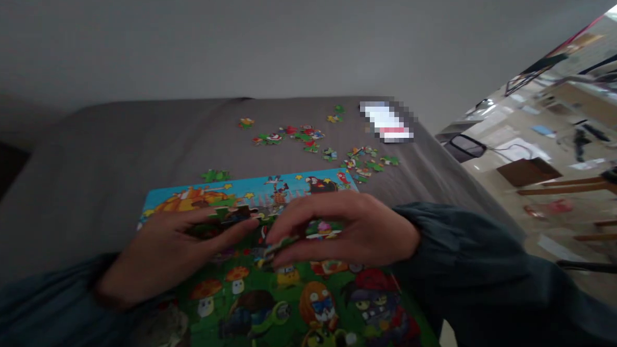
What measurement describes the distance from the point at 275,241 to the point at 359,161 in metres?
0.251

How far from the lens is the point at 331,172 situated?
0.962 ft

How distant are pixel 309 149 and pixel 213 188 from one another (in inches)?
7.02

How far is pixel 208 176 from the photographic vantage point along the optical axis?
26.4 centimetres

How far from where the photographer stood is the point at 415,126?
1.289ft

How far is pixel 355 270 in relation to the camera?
0.210 m

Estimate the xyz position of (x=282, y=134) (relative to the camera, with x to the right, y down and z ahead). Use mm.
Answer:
(-50, -102, 327)

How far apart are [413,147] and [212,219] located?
396 mm

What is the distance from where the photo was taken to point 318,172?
0.289 metres

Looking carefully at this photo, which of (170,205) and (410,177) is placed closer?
(170,205)

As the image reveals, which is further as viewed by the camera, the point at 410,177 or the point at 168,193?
the point at 410,177

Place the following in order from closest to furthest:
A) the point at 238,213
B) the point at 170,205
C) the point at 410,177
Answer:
the point at 238,213 < the point at 170,205 < the point at 410,177

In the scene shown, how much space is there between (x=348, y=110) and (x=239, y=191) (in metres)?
0.338

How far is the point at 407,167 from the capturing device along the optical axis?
12.65 inches

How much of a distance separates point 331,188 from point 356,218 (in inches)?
6.34

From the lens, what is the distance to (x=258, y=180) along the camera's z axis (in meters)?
0.268

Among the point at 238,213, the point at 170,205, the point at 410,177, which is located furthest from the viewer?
the point at 410,177

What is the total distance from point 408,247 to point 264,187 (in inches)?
8.00

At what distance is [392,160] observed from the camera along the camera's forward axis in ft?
1.074

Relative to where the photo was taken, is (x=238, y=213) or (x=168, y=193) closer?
(x=238, y=213)

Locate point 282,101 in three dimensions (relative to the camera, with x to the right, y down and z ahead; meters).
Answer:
(-0.062, -0.227, 0.390)

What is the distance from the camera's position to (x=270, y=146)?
30.8cm

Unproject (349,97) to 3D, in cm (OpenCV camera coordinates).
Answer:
(10.8, -26.4, 42.3)
